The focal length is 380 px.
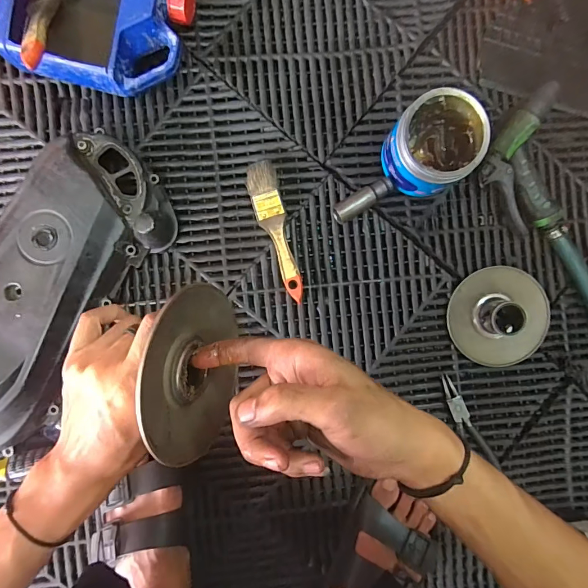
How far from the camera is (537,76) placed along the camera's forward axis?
0.492 meters

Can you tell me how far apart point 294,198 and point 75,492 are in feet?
1.228

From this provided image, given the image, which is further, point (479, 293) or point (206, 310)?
point (479, 293)

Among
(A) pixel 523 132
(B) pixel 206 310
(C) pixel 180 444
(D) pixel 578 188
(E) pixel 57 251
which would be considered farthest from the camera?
(D) pixel 578 188

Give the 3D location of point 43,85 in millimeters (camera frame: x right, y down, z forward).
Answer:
(-311, -259, 468)

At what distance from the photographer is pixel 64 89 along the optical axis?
473 mm

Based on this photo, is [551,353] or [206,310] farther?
[551,353]

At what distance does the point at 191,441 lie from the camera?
0.277m

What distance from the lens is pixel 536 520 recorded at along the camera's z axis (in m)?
0.241

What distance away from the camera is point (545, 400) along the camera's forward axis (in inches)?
19.44

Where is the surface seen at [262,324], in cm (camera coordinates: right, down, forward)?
(-4.0, 3.9, 48.1)

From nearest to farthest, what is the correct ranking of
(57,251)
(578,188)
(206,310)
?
(206,310) < (57,251) < (578,188)

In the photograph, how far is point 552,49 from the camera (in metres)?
0.488

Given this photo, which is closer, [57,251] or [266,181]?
[57,251]

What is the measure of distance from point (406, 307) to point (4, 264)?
1.523 feet

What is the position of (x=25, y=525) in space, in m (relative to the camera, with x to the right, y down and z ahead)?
(-0.175, 0.151, 0.246)

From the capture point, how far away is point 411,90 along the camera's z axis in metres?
0.490

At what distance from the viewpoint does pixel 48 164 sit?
403 millimetres

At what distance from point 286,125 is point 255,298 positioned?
0.225m

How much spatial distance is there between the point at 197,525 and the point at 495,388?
422 mm

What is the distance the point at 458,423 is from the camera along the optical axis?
19.04 inches

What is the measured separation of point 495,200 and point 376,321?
22.1cm

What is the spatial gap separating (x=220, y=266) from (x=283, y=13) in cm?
33.3
